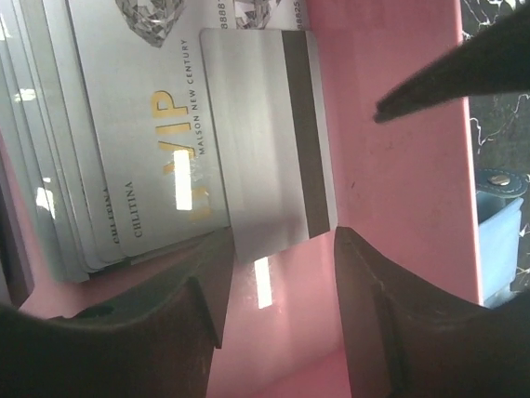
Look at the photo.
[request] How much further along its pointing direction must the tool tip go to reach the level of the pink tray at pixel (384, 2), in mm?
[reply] 46 mm
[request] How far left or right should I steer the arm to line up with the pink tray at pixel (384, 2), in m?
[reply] right 0.040 m
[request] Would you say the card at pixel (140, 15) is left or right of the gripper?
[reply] left
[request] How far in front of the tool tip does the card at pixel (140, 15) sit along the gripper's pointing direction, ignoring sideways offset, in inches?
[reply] 1.5 in
